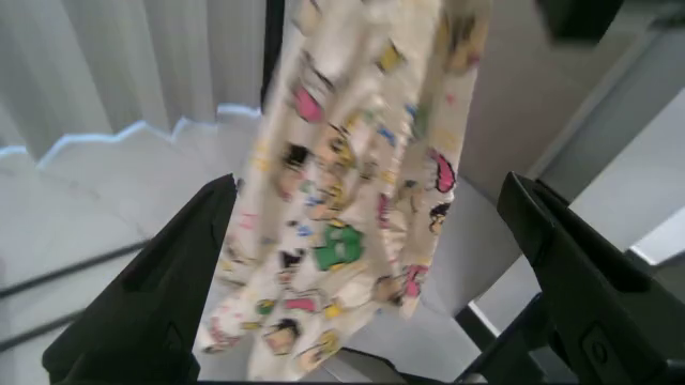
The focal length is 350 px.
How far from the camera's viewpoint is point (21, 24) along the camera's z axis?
95.9cm

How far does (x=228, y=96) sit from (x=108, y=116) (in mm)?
455

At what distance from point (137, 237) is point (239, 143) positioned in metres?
0.55

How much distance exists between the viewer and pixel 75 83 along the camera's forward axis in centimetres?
111.9

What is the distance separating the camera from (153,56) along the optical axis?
1151 mm

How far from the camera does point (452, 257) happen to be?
4.017 ft

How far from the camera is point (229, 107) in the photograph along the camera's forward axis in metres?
1.52

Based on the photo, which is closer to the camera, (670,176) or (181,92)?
(670,176)

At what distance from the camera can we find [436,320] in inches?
41.24

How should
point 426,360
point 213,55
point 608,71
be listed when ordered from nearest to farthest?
point 426,360 < point 608,71 < point 213,55

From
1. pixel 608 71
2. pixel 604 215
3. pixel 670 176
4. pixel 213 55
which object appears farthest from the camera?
pixel 213 55

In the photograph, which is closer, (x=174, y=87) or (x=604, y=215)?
(x=604, y=215)

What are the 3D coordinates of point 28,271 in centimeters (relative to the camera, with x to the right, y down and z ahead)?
(-82.3, 20.3, 90.9)

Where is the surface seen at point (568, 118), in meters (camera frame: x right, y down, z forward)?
(0.808, -0.269, 1.220)

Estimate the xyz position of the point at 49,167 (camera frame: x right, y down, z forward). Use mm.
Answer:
(-970, -90, 1149)

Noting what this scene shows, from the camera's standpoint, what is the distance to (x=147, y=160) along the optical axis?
4.142 feet

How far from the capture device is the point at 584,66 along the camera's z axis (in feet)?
3.74

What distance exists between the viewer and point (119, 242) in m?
1.02

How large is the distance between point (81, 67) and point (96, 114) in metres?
0.18

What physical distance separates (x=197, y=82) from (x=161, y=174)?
38.1cm

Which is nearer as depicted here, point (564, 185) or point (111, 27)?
point (111, 27)

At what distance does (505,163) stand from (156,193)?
1313mm

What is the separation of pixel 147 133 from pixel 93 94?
0.759 ft
